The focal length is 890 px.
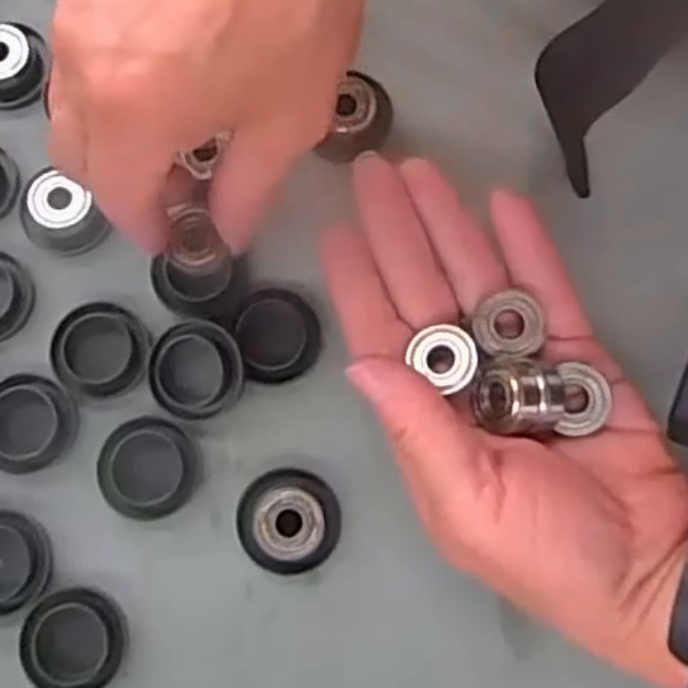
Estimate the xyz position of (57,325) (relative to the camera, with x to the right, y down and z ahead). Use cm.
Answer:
(-9.8, -0.6, 29.8)

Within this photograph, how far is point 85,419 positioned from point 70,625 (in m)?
0.064

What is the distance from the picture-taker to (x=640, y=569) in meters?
0.251

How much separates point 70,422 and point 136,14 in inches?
5.72

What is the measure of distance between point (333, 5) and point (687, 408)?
15.4 cm

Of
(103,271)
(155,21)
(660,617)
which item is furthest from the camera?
(103,271)

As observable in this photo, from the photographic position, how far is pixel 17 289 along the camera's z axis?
29.9 cm

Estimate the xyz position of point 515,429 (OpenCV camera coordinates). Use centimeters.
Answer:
(4.8, 2.4, 26.0)

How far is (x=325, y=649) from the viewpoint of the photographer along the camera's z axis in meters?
0.286

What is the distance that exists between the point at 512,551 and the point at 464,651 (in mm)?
60

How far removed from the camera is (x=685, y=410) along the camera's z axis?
0.269 m

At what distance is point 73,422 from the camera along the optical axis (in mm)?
294

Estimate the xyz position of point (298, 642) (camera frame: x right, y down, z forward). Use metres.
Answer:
(-0.015, 0.092, 0.286)

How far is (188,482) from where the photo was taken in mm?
292

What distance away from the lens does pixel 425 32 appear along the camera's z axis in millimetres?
318

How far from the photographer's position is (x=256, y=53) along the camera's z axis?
0.680ft

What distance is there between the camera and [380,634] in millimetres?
288

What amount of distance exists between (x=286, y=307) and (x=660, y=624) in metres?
0.141

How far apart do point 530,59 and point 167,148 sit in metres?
0.162

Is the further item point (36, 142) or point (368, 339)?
point (36, 142)

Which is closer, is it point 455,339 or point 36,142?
point 455,339

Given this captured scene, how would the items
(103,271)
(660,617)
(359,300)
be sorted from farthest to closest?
(103,271) → (359,300) → (660,617)

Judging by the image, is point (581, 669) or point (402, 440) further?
point (581, 669)
